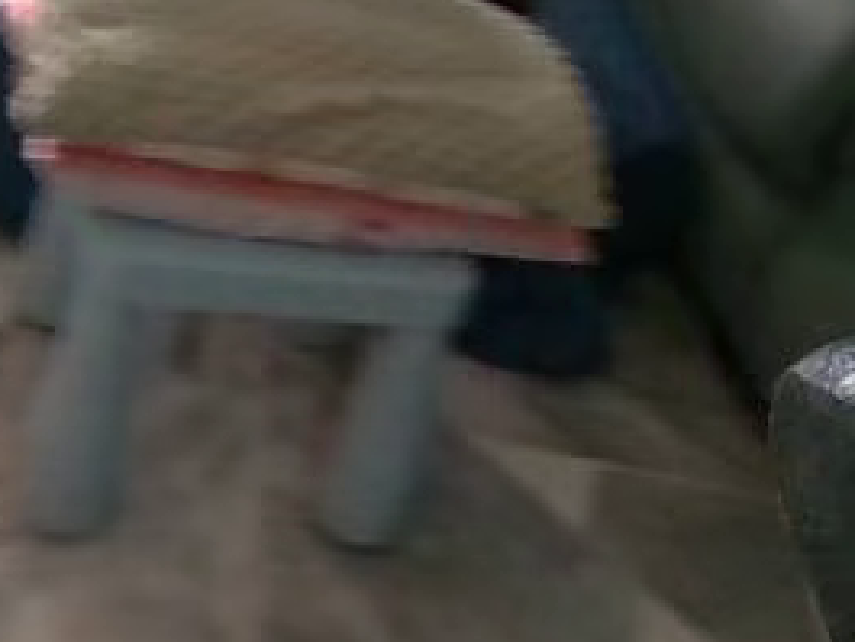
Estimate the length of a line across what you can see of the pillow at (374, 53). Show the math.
Physical size ≈ 41.4 cm
Opposite edges: (18, 1), (580, 84)
Apparent size = sqrt((580 - 18)^2 + (84 - 1)^2) = 568 px
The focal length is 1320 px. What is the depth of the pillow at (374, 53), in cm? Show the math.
Depth = focal length * physical size / apparent size = 1320 * 41.4 / 568 = 96.2 cm
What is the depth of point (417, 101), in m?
0.903
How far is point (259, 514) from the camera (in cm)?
110.0
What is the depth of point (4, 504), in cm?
104.1
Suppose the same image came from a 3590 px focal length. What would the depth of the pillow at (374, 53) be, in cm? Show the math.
Depth = focal length * physical size / apparent size = 3590 * 41.4 / 568 = 261.7 cm
